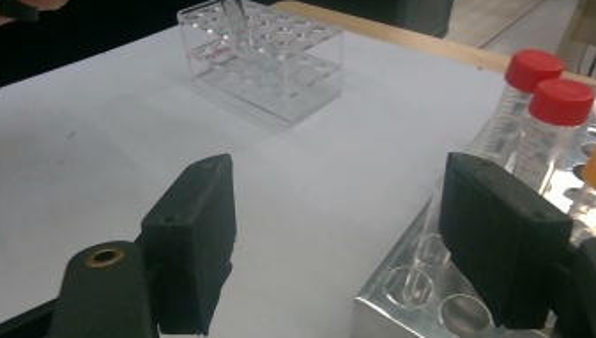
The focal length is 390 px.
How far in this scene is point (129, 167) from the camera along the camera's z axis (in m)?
0.331

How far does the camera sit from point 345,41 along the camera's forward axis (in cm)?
51.7

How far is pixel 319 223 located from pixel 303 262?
0.035m

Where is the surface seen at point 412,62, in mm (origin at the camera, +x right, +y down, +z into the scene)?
(138, -127, 463)

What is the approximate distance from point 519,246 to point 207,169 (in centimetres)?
6.9

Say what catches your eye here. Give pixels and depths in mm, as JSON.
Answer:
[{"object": "counter", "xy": [69, 151], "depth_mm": 351}]

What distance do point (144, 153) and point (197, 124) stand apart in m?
0.058

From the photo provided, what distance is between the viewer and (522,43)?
7.030ft

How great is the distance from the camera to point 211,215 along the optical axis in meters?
0.082

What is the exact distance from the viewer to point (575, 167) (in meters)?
0.201

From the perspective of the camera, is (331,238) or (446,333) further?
(331,238)

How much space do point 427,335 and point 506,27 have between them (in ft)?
8.764

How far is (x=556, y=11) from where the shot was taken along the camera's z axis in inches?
98.91

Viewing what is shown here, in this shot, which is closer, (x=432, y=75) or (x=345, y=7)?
(x=432, y=75)

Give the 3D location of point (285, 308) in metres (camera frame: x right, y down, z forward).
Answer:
(-0.007, 0.083, 0.225)

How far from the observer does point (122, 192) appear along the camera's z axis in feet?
1.012

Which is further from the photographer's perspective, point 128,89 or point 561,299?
point 128,89

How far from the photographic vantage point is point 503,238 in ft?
0.251
